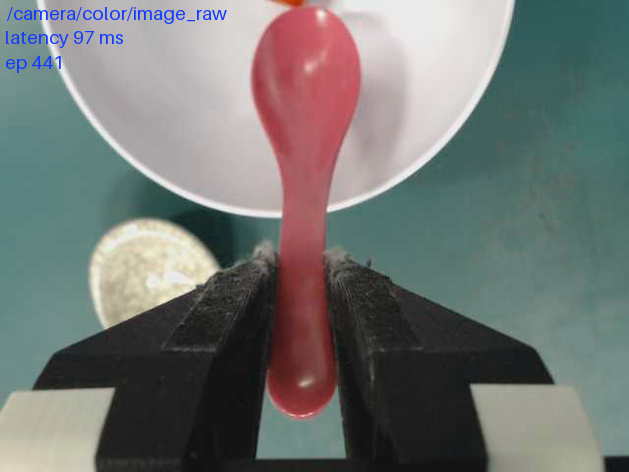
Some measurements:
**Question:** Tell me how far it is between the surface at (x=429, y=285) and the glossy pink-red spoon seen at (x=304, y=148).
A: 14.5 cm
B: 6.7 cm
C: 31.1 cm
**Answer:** A

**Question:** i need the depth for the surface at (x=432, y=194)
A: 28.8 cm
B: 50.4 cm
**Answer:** A

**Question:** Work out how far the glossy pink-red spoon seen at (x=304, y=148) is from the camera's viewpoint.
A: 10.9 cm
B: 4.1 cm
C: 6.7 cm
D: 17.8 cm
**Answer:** D

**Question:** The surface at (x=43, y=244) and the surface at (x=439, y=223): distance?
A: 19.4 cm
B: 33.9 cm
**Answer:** A

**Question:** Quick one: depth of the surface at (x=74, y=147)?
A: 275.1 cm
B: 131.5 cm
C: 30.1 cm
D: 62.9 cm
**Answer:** C

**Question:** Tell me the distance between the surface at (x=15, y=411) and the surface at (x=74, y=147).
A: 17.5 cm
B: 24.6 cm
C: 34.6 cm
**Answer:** B

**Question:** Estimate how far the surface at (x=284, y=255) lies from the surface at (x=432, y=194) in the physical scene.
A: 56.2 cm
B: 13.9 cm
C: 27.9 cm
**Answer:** B

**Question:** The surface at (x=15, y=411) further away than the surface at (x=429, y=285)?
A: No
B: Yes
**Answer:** A

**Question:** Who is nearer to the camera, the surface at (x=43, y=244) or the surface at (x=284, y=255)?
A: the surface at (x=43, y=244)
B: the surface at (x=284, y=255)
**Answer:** B

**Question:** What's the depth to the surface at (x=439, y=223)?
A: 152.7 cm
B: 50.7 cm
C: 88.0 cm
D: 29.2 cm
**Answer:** D

